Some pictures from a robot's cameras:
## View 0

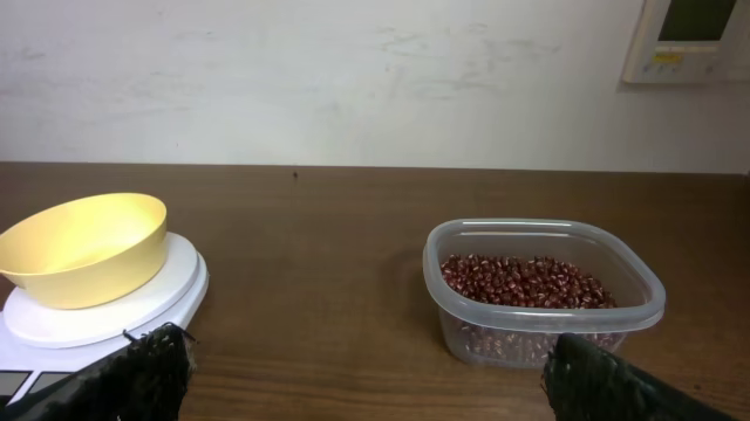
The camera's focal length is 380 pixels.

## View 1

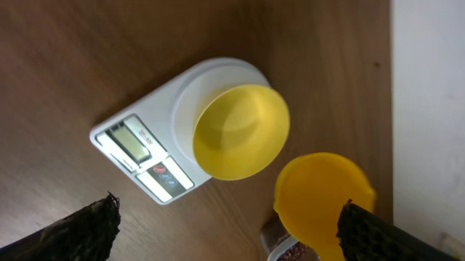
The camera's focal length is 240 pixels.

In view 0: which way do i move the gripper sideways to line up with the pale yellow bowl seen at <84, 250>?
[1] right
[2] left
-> [2]
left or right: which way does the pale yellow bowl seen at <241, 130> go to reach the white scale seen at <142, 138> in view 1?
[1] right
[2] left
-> [2]
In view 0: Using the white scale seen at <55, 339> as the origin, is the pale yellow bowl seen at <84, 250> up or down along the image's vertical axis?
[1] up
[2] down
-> [1]
